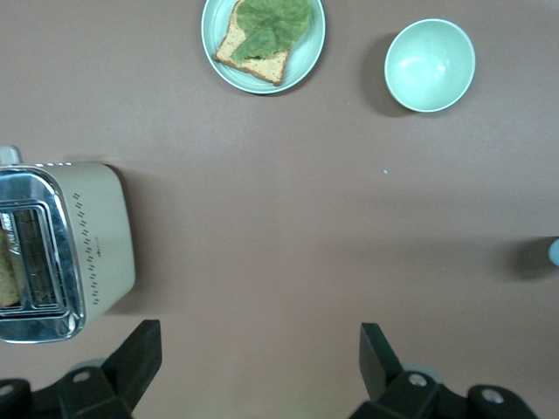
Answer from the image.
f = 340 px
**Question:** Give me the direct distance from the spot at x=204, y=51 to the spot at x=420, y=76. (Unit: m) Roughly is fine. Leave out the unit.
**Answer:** 0.36

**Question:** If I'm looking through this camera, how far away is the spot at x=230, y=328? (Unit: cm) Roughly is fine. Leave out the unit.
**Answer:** 66

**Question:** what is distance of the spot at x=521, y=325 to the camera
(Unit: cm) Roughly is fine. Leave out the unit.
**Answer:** 63

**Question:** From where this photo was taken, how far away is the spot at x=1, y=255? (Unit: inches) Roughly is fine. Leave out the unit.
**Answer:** 18

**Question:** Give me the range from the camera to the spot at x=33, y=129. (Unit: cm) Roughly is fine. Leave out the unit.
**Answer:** 60

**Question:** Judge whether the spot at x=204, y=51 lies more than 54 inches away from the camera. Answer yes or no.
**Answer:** no

